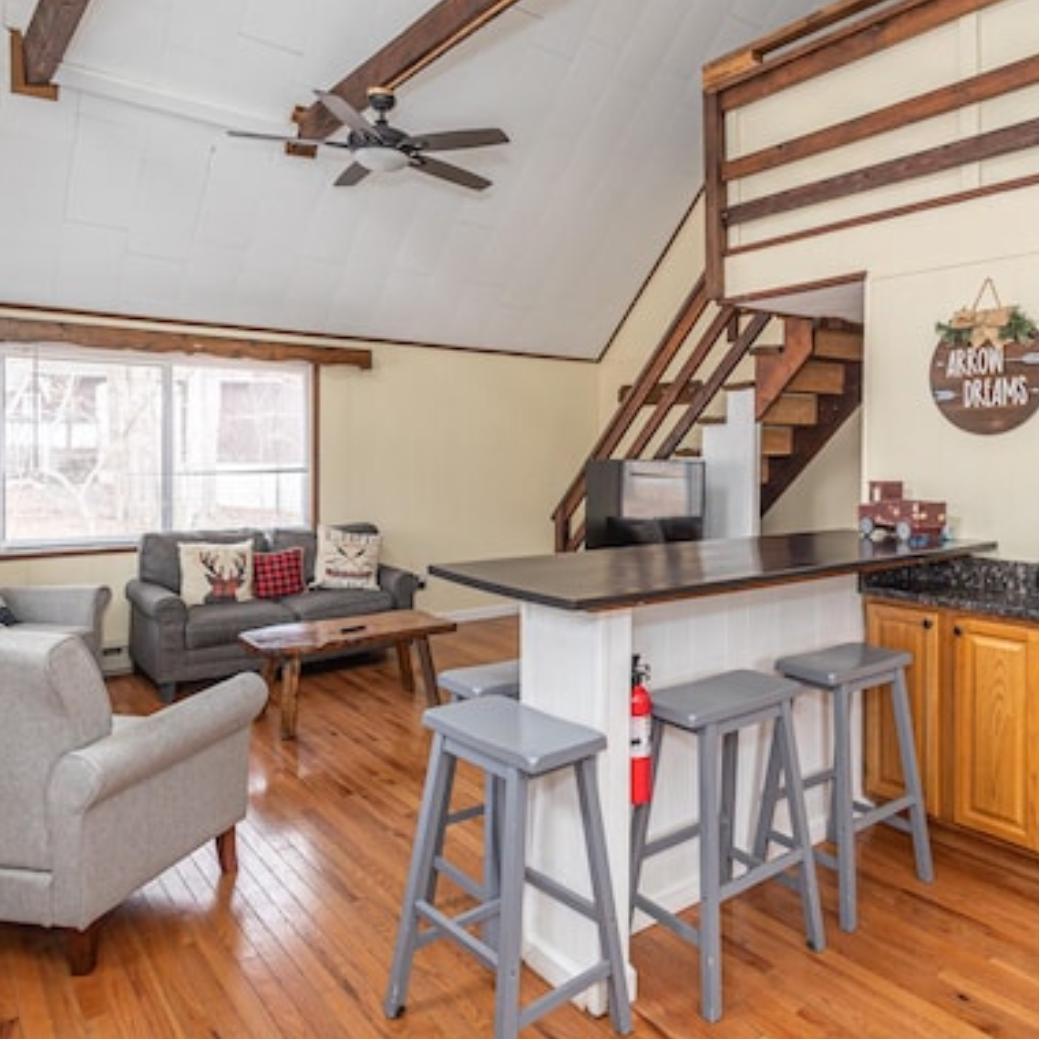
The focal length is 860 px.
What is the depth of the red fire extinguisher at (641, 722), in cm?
229.7
